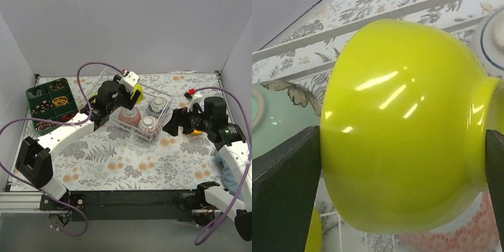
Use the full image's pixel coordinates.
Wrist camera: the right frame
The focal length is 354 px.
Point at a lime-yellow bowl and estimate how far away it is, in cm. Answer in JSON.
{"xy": [405, 122], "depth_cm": 13.5}
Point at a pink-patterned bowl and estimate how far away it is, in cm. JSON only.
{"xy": [458, 244], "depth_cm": 28.0}
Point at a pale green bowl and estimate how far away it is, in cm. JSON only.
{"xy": [252, 119], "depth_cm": 35.0}
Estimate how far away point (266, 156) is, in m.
0.109
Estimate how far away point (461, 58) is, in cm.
15.4
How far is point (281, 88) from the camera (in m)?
0.381
